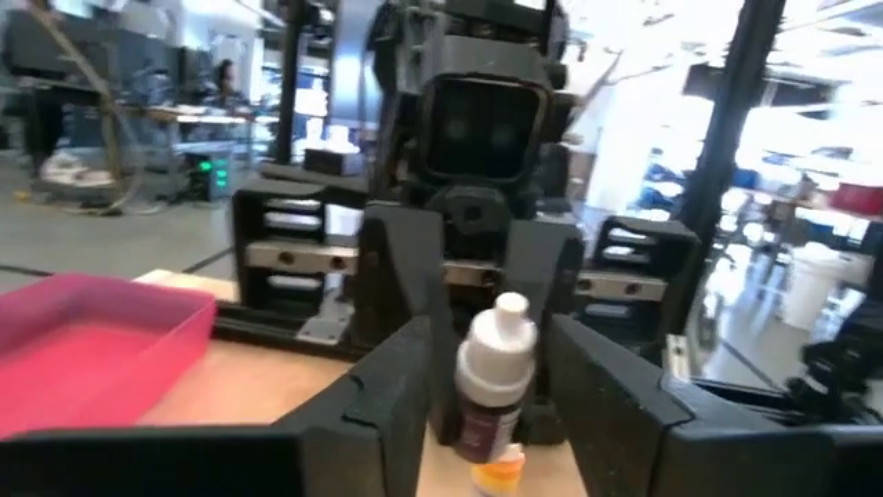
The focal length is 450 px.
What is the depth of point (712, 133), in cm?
48.2
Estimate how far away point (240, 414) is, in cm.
43.3
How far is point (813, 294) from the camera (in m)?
3.452
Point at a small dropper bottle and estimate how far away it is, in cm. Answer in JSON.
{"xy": [494, 354], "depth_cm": 9.8}
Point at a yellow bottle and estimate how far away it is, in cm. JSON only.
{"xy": [494, 476], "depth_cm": 31.6}
